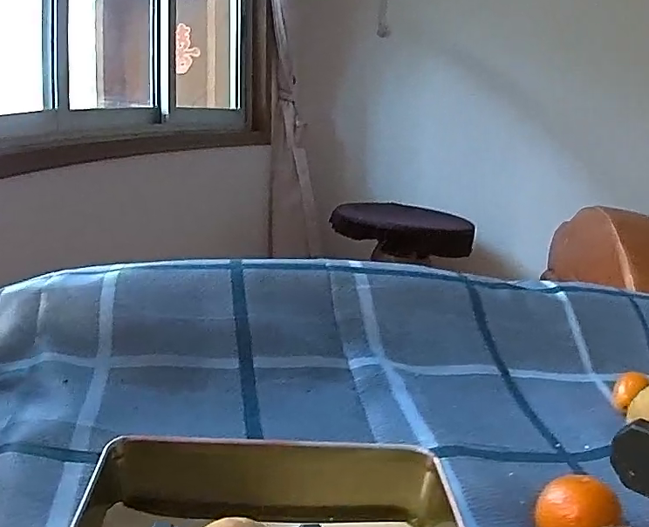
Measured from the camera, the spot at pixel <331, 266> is 1.5 ft away.
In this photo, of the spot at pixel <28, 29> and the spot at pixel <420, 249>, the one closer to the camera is the spot at pixel <28, 29>.
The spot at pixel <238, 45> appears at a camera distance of 7.5 ft.
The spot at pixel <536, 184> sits 8.0 ft from the camera.
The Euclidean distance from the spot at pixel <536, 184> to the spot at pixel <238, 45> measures 4.9 ft.
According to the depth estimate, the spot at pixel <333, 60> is 8.6 ft from the camera.
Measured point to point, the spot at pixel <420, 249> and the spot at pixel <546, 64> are 3.8 ft apart.
